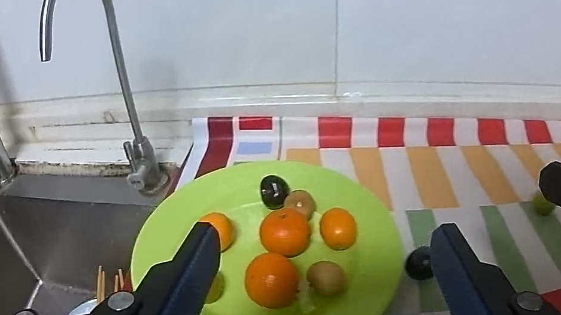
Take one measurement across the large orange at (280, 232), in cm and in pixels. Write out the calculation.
Actual span: about 4.0 cm
Edges: (259, 232), (310, 232)
Span in the image = 310 - 259 = 51 px
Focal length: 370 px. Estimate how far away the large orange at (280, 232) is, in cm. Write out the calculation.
Distance from the camera = focal length * actual span / span in the image = 370 * 4.0 / 51 = 29.0 cm
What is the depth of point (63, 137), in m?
0.44
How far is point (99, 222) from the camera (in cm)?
34.3
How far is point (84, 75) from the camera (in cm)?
42.0
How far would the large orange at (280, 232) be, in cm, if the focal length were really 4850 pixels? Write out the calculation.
Distance from the camera = focal length * actual span / span in the image = 4850 * 4.0 / 51 = 380.4 cm
